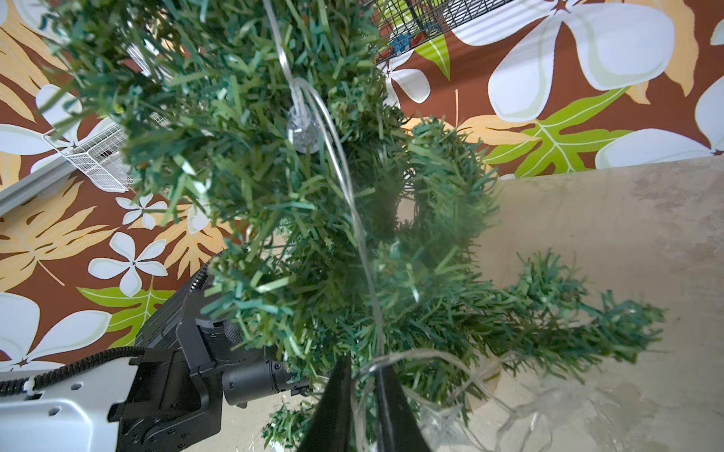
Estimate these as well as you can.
Compute the distance between the fingertips and the tree at pixel (220, 157). [cm] Just the number.
Answer:
8.6
